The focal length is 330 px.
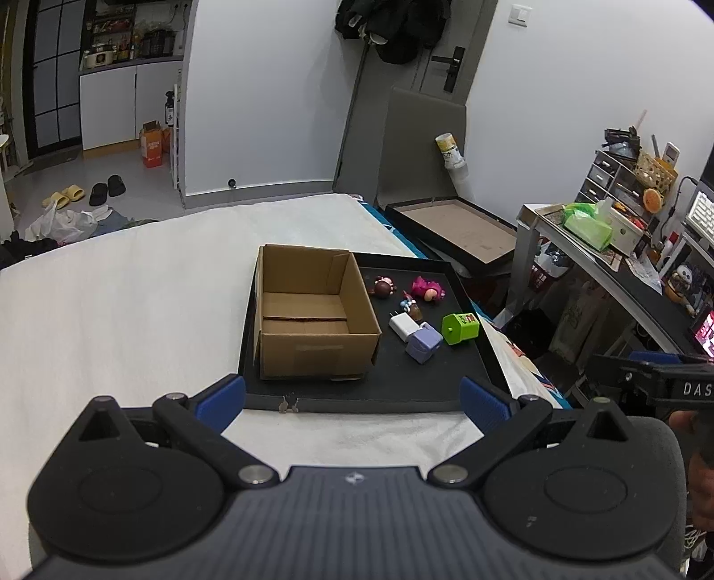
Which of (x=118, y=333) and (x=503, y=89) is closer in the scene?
(x=118, y=333)

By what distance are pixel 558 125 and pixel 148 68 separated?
2.716 meters

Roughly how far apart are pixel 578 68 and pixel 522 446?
1188mm

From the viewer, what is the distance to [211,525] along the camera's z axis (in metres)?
0.043

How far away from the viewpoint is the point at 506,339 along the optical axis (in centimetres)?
61.7

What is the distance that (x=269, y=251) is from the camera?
527mm

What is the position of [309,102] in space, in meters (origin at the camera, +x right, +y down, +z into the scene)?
(-0.241, -1.061, 1.571)

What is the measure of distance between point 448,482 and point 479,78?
137.9 cm

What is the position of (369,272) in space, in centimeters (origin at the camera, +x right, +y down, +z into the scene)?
(3.4, -5.3, 69.3)

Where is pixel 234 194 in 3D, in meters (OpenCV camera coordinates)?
(-0.670, -0.577, 1.719)

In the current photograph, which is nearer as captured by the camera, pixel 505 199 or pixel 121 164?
pixel 505 199

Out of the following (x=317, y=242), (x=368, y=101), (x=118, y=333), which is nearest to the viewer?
(x=118, y=333)

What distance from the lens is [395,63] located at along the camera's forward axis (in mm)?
1275

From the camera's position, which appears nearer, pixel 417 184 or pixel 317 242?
pixel 317 242

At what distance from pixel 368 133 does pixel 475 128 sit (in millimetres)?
716

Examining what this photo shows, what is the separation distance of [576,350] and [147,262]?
3.642ft

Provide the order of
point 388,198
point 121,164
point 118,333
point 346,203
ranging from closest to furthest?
point 118,333 → point 346,203 → point 388,198 → point 121,164

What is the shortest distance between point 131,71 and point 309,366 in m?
2.751

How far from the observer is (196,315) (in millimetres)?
516

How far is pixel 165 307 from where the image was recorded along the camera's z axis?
510 mm

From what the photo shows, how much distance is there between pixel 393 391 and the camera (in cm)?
48.3

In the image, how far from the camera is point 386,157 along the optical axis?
1.009 m

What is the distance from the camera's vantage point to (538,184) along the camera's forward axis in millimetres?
961
